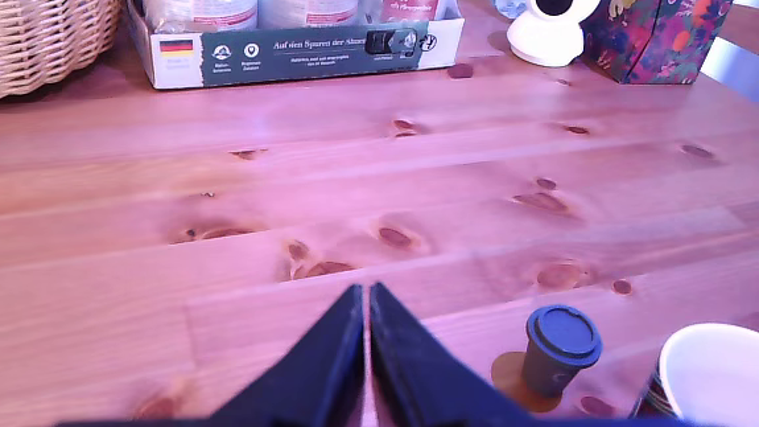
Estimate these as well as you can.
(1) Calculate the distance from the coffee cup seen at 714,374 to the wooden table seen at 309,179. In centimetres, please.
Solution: 27.1cm
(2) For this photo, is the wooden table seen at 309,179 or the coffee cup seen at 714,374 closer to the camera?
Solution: The coffee cup
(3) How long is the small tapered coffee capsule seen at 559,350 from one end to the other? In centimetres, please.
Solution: 4.8cm
